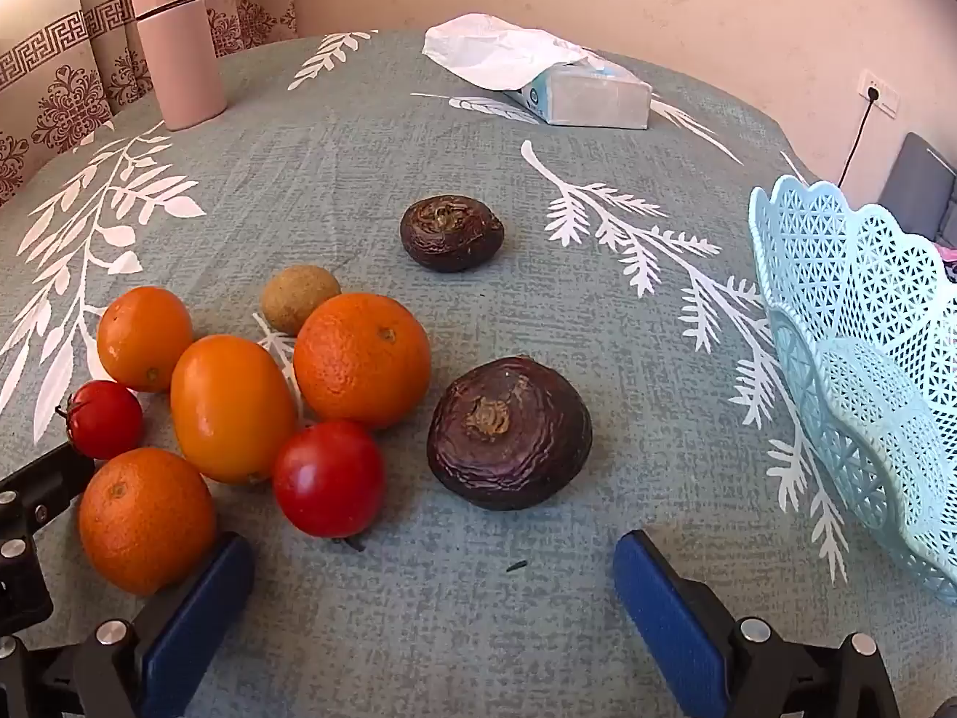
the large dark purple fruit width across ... 1.6 inches
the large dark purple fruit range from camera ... 4.1 inches
